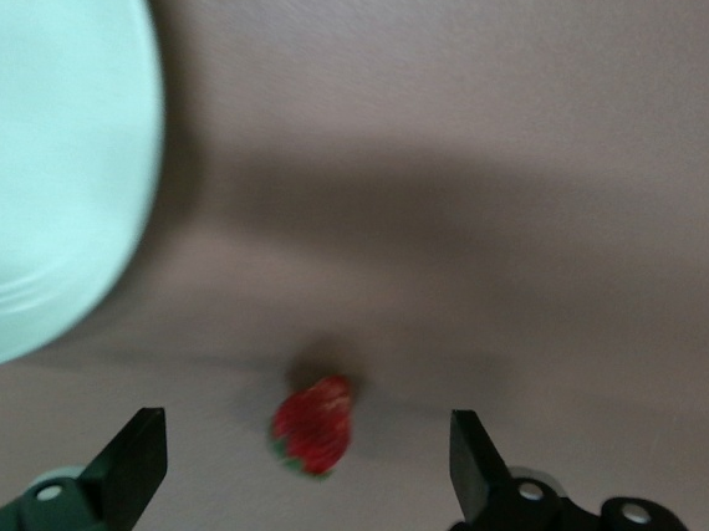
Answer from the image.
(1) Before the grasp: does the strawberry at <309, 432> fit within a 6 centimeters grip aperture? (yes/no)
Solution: yes
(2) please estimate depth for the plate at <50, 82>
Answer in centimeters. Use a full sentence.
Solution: The distance from the camera to the plate at <50, 82> is 15.2 centimeters.
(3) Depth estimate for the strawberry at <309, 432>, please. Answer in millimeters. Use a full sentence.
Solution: The range from the camera to the strawberry at <309, 432> is 175 millimeters.
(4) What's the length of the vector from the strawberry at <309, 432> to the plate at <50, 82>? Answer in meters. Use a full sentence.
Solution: distance from the strawberry at <309, 432> to the plate at <50, 82> is roughly 0.147 meters
